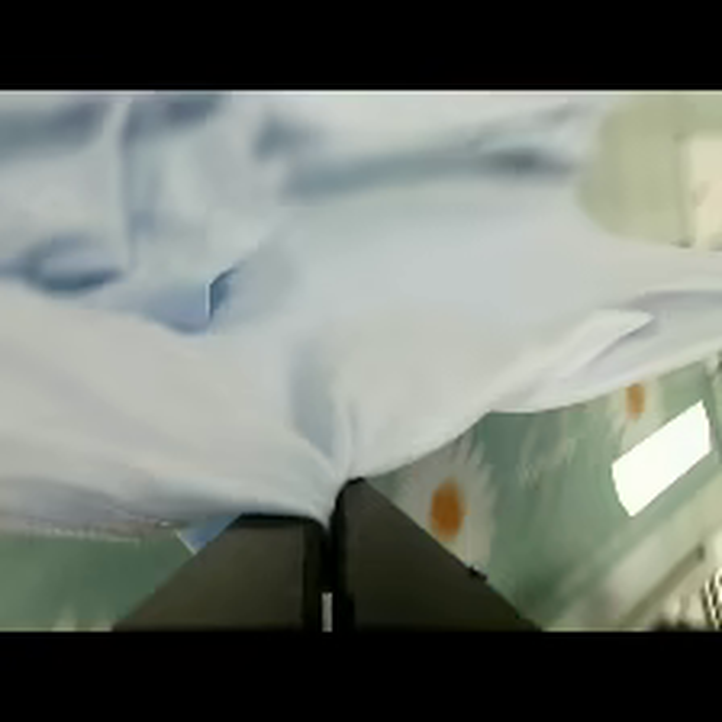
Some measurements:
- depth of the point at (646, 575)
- approximately 0.766 metres
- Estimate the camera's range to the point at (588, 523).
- approximately 0.710 metres
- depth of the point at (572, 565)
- approximately 0.686 metres
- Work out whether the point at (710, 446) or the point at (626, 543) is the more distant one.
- the point at (710, 446)
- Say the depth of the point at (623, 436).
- approximately 0.764 metres
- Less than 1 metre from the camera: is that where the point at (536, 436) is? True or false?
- true
